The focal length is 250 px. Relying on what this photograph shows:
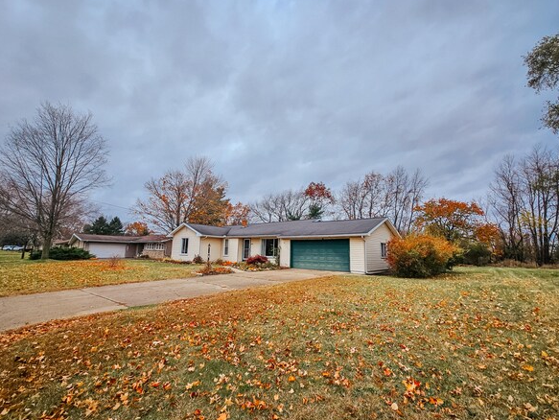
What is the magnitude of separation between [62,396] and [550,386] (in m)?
6.34

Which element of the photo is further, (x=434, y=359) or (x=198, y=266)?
(x=198, y=266)

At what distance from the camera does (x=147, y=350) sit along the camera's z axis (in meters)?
4.49

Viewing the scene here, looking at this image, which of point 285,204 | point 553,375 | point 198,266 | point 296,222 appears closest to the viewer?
point 553,375

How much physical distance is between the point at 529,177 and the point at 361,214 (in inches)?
709

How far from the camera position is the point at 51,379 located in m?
3.62

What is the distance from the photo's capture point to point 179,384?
11.7ft

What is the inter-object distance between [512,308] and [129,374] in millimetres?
8533

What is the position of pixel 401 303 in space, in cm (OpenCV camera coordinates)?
(357, 273, 725)

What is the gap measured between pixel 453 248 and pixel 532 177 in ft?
62.4

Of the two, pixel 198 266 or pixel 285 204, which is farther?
pixel 285 204

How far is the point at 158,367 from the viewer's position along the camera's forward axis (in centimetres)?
395

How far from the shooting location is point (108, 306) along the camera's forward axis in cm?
757

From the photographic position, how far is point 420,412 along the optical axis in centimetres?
290

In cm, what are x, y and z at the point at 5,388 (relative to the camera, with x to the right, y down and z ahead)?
(-356, 233, 340)

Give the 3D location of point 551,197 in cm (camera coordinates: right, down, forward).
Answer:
(2537, -121, 2270)

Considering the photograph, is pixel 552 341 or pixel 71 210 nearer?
pixel 552 341

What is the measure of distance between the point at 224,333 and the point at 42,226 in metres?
29.7

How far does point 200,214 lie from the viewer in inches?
1455

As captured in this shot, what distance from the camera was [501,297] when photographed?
7340mm

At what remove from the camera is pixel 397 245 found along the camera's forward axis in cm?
1404

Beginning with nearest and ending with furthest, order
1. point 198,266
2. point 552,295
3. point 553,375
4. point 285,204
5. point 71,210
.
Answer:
point 553,375 → point 552,295 → point 198,266 → point 71,210 → point 285,204

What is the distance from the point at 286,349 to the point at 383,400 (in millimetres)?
1840
